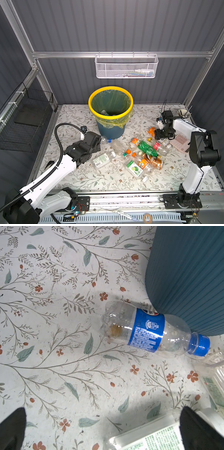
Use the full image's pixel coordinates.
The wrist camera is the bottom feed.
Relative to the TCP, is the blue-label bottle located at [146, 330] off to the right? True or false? True.
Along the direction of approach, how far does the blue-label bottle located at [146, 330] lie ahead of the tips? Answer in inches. 5.0in.
